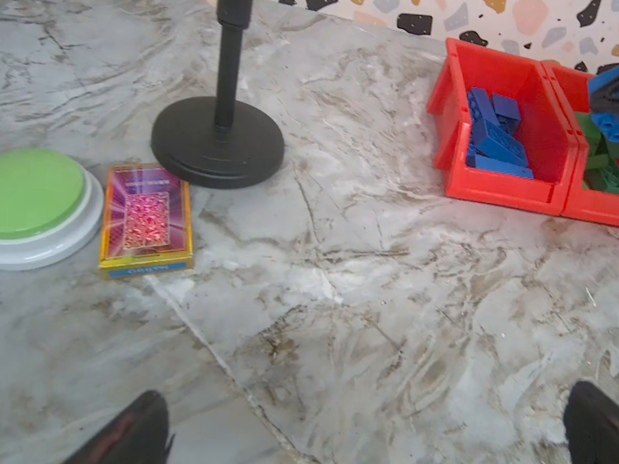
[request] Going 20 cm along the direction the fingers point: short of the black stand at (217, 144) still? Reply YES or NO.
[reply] YES.
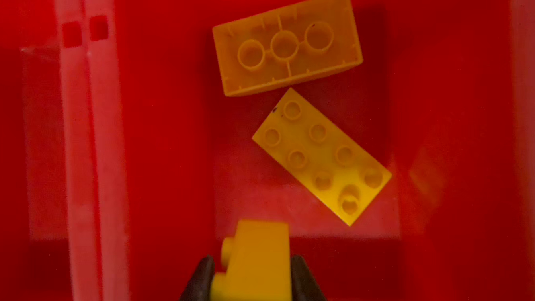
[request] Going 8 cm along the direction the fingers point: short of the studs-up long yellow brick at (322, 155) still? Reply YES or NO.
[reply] NO.
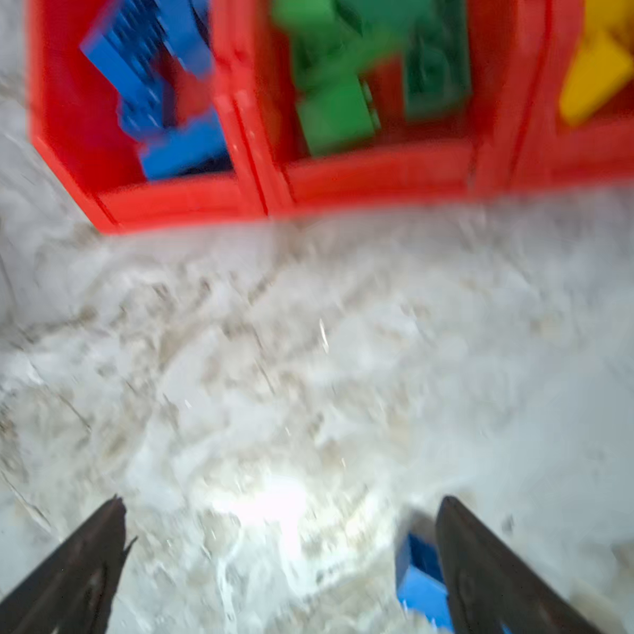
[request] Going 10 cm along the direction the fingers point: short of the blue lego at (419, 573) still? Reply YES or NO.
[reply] NO.
